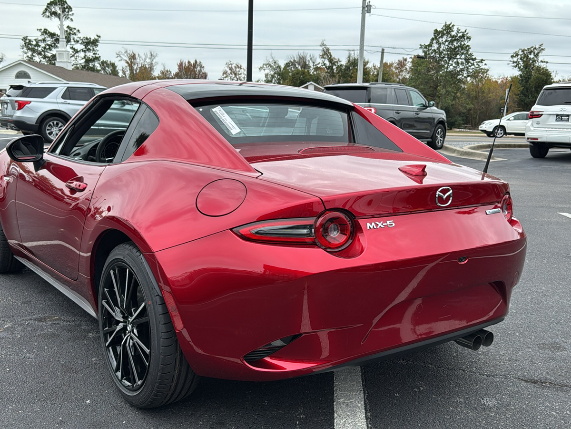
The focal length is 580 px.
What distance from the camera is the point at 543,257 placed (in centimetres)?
524

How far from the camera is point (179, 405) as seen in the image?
2.56 metres

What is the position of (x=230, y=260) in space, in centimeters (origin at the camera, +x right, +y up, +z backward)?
(-20, -16, -206)

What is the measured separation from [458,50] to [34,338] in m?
50.0

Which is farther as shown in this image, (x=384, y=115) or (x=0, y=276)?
(x=384, y=115)

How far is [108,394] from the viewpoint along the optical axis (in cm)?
266

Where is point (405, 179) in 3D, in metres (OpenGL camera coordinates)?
(0.49, 0.14, -2.34)

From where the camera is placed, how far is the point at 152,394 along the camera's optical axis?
2.39 m

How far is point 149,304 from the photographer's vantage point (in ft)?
7.62

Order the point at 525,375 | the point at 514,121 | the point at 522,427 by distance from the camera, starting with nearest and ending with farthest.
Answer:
1. the point at 522,427
2. the point at 525,375
3. the point at 514,121

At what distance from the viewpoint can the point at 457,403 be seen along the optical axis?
8.57ft

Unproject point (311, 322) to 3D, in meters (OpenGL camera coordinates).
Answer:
(0.09, -0.38, -2.02)

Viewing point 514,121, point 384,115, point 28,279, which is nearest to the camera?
point 28,279

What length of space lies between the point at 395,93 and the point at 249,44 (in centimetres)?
703

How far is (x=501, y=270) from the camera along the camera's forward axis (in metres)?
2.48

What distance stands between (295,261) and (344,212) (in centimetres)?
27

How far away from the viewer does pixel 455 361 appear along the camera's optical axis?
308 centimetres

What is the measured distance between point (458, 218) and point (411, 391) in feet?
2.93

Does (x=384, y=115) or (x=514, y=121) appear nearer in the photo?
(x=384, y=115)

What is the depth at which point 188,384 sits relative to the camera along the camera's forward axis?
2.40 meters

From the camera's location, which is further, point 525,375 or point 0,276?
point 0,276

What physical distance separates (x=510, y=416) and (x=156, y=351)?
60.7 inches

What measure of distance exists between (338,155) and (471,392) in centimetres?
129
